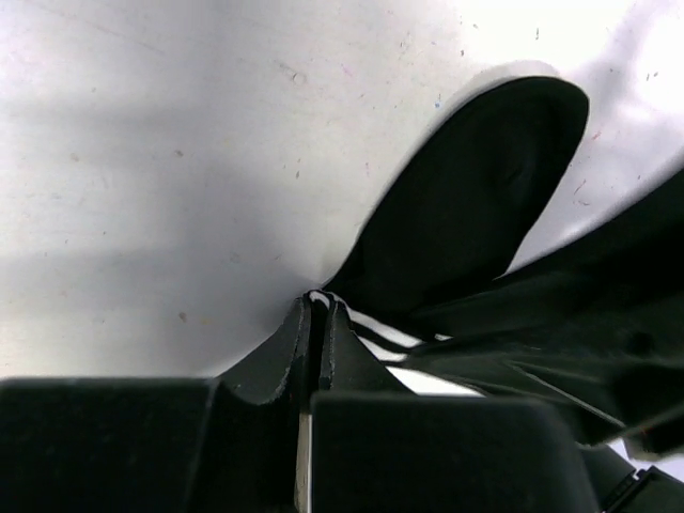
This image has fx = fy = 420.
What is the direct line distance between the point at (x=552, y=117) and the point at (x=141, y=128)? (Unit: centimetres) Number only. 15.0
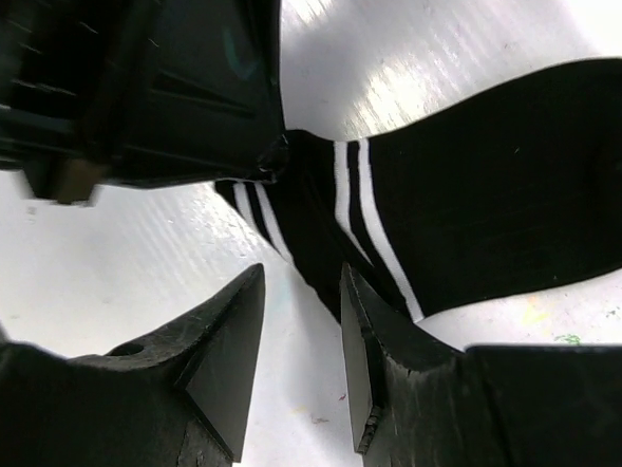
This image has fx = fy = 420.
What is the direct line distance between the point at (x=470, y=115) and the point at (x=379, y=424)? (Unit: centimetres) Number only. 13.4
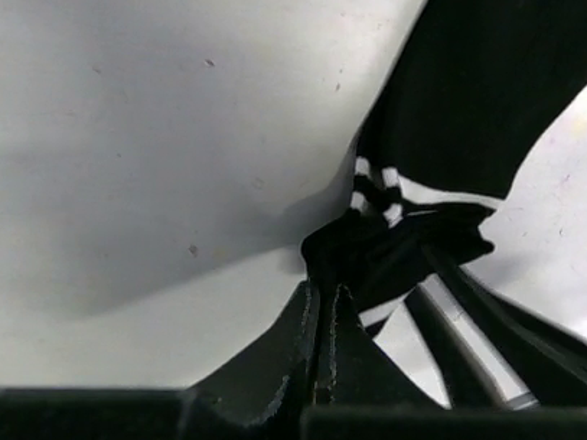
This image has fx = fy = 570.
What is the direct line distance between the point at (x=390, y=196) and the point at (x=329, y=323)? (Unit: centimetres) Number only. 6.0
